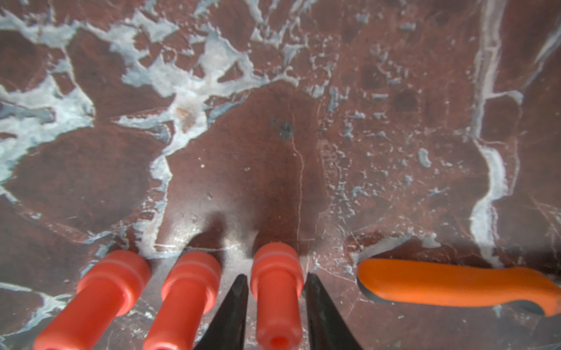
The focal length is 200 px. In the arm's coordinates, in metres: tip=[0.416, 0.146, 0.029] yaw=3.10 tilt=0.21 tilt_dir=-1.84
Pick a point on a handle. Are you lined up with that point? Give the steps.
Handle: pixel (417, 282)
Going straight down, the gripper lands at: (277, 284)
Error right in the image: about 0.068 m
Error up in the image: about 0.002 m
Image right, in the arm's axes = (cos(yaw), sin(yaw)) = (cos(3.10), sin(3.10)) = (-0.999, 0.042)
Image up, in the arm's axes = (-sin(yaw), cos(yaw)) = (-0.042, -0.999)
Move = error right * image right + error up * image up = 0.068 * (-0.999, 0.042) + 0.002 * (-0.042, -0.999) = (-0.068, 0.001) m
New position = tip + move = (0.416, 0.146) + (-0.068, 0.001) = (0.348, 0.147) m
Length of the move = sqrt((-0.068)^2 + 0.001^2) = 0.068 m
Lined up (within 0.02 m)? 0.068 >= 0.02, so no
